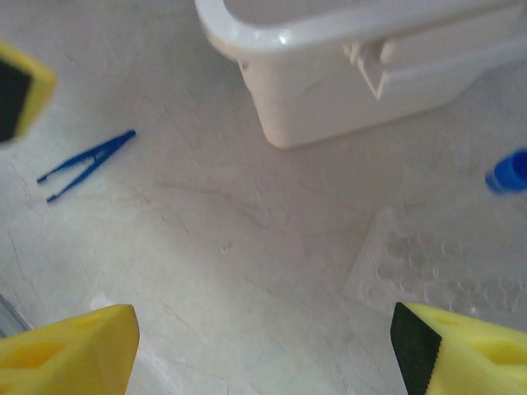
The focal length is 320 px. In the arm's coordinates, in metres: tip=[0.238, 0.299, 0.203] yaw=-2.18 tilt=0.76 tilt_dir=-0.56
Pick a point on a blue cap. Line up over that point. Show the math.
Blue cap: pixel (507, 178)
Spot straight below the gripper: (274, 307)
Offset right in the picture ≈ 0.097 m
Offset up in the picture ≈ 0.051 m
Picture right, in the arm's axes = (cos(yaw), sin(yaw)) = (cos(-2.18), sin(-2.18)) = (-0.572, -0.820)
Picture up, in the arm's axes = (-sin(yaw), cos(yaw)) = (0.820, -0.572)
Move = offset right × picture right + offset up × picture up = 0.097 × (-0.572, -0.820) + 0.051 × (0.820, -0.572) = (-0.014, -0.109) m
New position = tip + move = (0.238, 0.299) + (-0.014, -0.109) = (0.224, 0.190) m
Length of the move = √((-0.014)² + (-0.109)²) = 0.110 m
Lined up to begin with (within 0.02 m)? 0.110 ≥ 0.02, so no
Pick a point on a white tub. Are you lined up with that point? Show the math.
White tub: pixel (332, 67)
Spot straight below the gripper: (274, 307)
Offset right in the picture ≈ 0.038 m
Offset up in the picture ≈ 0.129 m
Picture right, in the arm's axes = (cos(yaw), sin(yaw)) = (cos(-2.18), sin(-2.18)) = (-0.572, -0.820)
Picture up, in the arm's axes = (-sin(yaw), cos(yaw)) = (0.820, -0.572)
Move = offset right × picture right + offset up × picture up = 0.038 × (-0.572, -0.820) + 0.129 × (0.820, -0.572) = (0.084, -0.105) m
New position = tip + move = (0.238, 0.299) + (0.084, -0.105) = (0.322, 0.194) m
Length of the move = √(0.084² + (-0.105)²) = 0.134 m
Lined up (within 0.02 m)? 0.134 ≥ 0.02, so no
